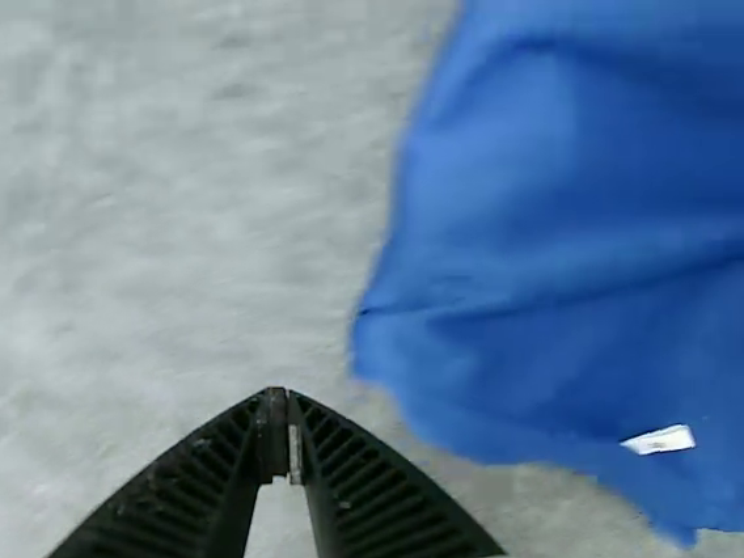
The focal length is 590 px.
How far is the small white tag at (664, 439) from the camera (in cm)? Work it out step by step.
Actual span: about 2.4 cm
Endpoints: (626, 448), (693, 434)
Span in the image = sqrt((693 - 626)^2 + (448 - 434)^2) = 68 px
Distance from the camera = focal length * actual span / span in the image = 590 * 2.4 / 68 = 20.8 cm
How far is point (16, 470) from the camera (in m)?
0.224
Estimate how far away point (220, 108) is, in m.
0.182
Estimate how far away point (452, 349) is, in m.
0.204
